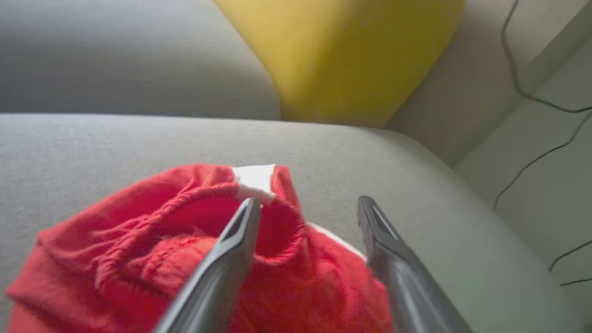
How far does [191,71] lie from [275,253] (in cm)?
38.6

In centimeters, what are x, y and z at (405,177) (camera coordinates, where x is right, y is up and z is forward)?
(16.3, -1.7, 36.3)

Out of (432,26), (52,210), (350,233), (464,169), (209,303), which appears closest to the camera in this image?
(209,303)

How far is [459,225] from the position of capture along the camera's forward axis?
1.074ft

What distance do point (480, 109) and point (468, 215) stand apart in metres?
0.31

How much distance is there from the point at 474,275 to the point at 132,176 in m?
0.35

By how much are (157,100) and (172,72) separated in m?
0.05

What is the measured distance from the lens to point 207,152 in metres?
0.24

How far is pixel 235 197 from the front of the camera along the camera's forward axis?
0.404 ft

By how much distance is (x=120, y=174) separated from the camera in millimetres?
186

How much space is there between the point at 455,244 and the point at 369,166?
144 millimetres

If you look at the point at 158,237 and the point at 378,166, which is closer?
the point at 158,237

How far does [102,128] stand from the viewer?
0.22 metres

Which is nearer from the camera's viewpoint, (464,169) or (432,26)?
(432,26)

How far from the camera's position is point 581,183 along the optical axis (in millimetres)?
539

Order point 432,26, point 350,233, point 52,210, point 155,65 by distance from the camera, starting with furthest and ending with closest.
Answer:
point 432,26, point 155,65, point 350,233, point 52,210

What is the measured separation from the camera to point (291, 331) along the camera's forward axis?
0.11 meters

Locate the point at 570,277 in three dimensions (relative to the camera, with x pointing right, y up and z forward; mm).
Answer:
(713, -287, 558)

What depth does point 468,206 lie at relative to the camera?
39.6 cm

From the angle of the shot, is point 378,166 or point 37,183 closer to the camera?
point 37,183

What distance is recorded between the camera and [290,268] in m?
0.12

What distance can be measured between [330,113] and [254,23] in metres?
0.31

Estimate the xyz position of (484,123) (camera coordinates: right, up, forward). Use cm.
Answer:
(46.2, 10.5, 58.4)
